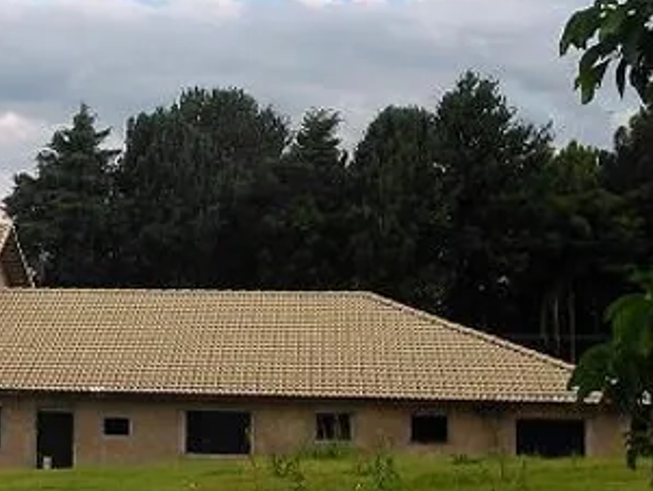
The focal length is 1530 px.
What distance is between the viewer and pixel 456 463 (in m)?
21.0

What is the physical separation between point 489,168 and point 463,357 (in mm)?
16612

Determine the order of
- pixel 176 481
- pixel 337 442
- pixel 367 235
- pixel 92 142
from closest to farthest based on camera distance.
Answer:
pixel 176 481 → pixel 337 442 → pixel 367 235 → pixel 92 142

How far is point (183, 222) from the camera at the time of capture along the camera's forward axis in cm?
5684

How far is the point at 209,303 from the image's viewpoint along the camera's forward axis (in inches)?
1522

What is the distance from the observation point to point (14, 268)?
147 feet

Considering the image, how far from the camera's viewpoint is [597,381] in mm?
3606

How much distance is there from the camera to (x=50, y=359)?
34228 millimetres

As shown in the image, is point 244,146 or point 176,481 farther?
point 244,146

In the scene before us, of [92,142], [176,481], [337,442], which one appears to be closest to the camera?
[176,481]

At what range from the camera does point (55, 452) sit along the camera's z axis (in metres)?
33.6

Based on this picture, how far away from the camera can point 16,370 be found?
3352cm

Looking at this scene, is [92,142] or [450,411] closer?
[450,411]

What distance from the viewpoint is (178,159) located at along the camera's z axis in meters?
58.5

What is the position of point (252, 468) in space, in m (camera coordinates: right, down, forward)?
(-1.02, 3.08, 21.21)

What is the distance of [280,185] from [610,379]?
50998 millimetres

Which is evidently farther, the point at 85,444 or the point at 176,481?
the point at 85,444

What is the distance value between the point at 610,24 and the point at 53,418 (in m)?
31.0

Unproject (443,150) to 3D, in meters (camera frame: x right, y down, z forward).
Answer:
(3.76, -3.07, 50.77)

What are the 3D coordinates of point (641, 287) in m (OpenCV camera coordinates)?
(0.76, 0.10, 3.86)

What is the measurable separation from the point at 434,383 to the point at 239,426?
14.1 feet

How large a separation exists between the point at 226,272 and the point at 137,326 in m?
20.3

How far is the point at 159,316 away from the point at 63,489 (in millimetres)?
18938
